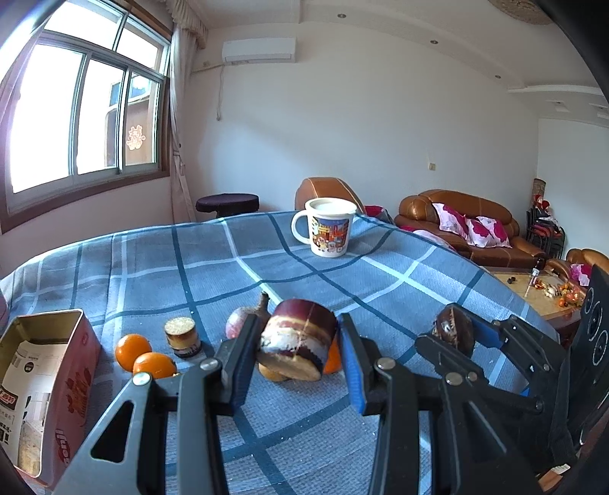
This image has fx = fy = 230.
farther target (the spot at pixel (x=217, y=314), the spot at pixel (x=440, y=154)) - the spot at pixel (x=440, y=154)
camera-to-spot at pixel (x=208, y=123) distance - 2.06 m
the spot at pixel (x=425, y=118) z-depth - 2.08 m
